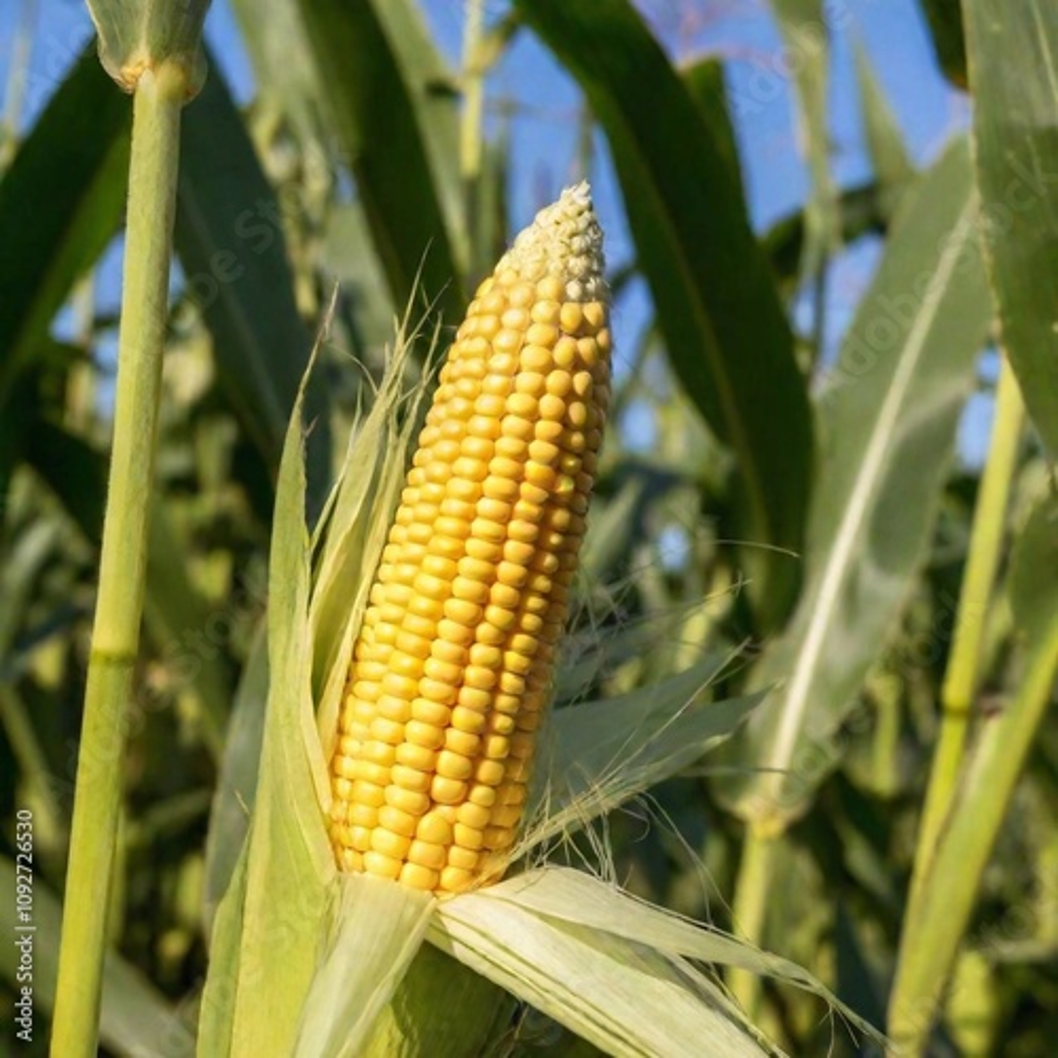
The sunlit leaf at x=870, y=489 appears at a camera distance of 0.742 m.
